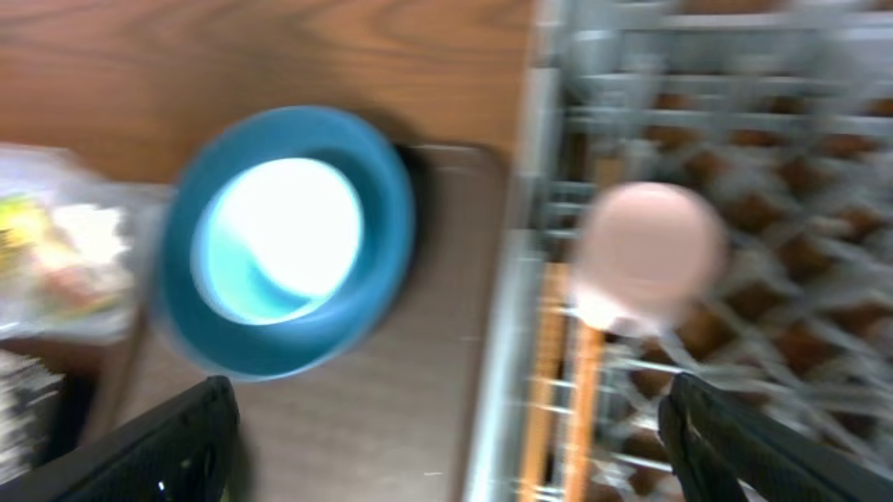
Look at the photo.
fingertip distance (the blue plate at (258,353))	269 millimetres.
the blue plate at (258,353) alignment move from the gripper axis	134 millimetres to the left, then 133 millimetres down.
